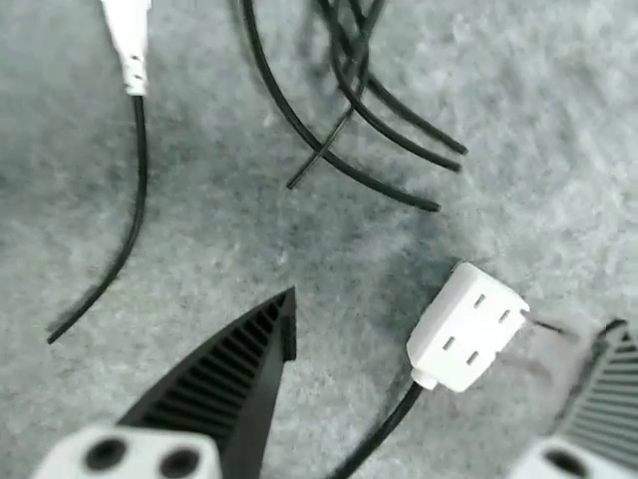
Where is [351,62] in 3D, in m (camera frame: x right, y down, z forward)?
(0.013, -0.067, 0.172)

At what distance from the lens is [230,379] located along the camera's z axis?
0.097 metres

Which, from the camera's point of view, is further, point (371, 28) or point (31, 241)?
point (31, 241)

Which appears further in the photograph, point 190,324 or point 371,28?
point 190,324

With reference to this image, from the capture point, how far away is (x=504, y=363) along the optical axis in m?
0.206

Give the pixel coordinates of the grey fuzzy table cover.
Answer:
(200, 230)

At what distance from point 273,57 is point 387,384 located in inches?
6.05

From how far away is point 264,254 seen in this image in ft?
0.656

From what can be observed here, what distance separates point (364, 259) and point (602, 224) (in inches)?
3.96

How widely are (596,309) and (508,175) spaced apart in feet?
0.237

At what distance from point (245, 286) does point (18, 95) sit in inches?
5.05

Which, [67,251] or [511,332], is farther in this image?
[67,251]

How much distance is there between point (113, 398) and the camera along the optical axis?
0.220 m

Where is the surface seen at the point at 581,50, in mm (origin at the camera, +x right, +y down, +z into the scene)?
(103, -74, 177)

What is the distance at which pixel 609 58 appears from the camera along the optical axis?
17.7cm

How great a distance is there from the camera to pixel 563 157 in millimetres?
185

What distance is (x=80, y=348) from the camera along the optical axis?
8.50 inches

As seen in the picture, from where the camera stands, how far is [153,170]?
19.7 cm
